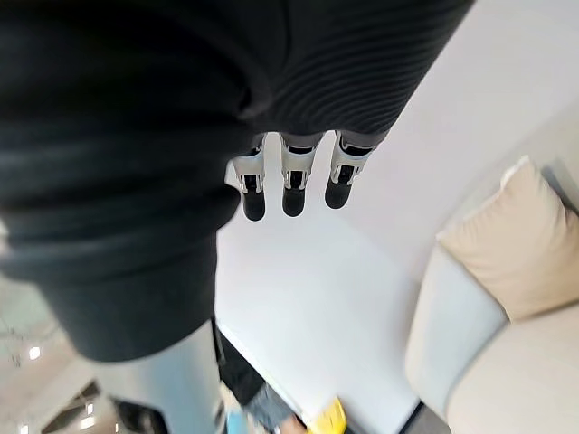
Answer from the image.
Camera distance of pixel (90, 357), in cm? Its depth is about 6.1 centimeters.
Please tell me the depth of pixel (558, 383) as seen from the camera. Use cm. About 47.4 centimeters from the camera.
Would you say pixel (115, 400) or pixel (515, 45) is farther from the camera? Pixel (515, 45).
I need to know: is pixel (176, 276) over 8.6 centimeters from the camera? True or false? false
